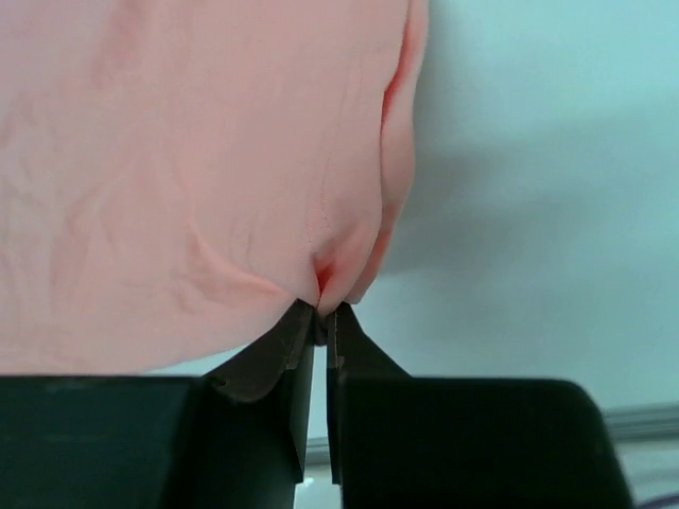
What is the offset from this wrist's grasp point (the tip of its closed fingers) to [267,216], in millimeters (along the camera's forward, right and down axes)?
(87, -35, -42)

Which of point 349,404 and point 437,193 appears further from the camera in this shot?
point 437,193

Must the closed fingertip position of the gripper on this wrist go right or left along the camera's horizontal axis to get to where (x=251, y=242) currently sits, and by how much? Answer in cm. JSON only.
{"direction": "left", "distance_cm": 4.5}

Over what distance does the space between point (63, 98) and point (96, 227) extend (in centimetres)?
8.2

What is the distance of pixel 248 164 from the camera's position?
23.2 cm

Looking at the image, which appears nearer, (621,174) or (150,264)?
(621,174)

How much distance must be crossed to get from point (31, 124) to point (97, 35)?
3.16 inches

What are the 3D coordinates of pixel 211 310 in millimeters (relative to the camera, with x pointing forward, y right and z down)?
(278, -86, 33)

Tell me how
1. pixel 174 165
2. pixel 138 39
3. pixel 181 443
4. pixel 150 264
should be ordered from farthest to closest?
pixel 150 264 > pixel 174 165 > pixel 138 39 > pixel 181 443

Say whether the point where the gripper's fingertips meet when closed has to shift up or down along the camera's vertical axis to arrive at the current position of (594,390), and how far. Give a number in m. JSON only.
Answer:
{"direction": "down", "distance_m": 0.073}

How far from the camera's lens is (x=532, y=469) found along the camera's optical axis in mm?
30

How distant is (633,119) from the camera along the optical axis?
209 mm

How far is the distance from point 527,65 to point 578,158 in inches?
2.24

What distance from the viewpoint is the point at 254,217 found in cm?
24.0

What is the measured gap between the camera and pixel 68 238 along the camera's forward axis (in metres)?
0.290

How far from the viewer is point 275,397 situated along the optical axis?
0.065 metres

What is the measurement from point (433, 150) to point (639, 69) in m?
0.103

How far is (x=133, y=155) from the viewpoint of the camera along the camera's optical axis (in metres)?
0.251

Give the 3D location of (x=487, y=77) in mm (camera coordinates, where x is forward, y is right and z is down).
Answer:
(211, 76, -94)

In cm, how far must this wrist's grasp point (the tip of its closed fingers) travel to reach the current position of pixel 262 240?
10.3

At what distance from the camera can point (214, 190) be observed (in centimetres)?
24.4

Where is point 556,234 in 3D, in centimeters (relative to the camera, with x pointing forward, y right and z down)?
(24.0, 12.6, -1.5)

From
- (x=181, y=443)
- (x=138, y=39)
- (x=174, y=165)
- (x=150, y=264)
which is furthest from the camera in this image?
(x=150, y=264)

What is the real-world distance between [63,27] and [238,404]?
0.878 feet

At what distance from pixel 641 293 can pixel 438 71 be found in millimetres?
179

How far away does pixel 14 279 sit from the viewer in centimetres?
31.5

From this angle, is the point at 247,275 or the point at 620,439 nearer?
the point at 247,275
